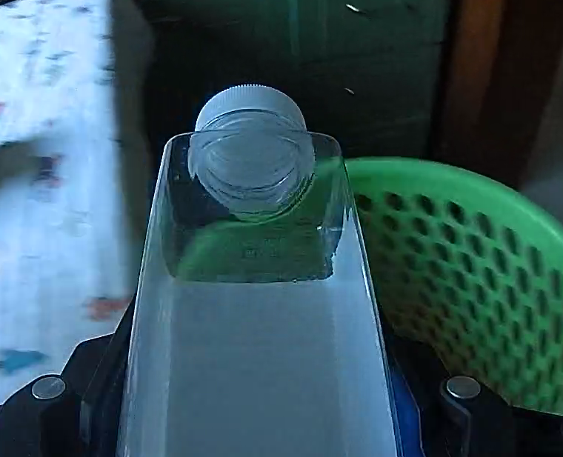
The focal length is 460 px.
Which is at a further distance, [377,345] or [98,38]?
[98,38]

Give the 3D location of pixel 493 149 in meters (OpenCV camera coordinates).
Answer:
(0.590, -0.205, 1.155)

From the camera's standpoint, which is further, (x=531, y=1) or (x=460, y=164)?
(x=460, y=164)

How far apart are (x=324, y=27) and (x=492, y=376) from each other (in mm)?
774

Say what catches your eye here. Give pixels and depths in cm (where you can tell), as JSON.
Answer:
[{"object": "green basket", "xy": [498, 268], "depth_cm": 31.3}, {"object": "clear square plastic bottle", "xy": [261, 349]}]

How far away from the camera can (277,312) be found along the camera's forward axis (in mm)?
106

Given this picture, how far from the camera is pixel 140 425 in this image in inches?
3.18

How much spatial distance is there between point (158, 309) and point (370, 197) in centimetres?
24.0

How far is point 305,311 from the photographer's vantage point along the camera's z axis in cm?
10.6

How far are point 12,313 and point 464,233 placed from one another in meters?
0.30

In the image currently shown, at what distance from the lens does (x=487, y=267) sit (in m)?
0.32

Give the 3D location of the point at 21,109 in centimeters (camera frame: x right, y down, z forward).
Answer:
(-24.3, -10.8, 36.8)

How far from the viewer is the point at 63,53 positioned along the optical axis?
448mm

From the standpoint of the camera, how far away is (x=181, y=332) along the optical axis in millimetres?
100

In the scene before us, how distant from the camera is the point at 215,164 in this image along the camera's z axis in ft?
0.43

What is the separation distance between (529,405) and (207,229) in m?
0.29

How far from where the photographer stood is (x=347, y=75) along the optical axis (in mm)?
993

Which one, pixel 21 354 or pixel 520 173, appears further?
pixel 520 173
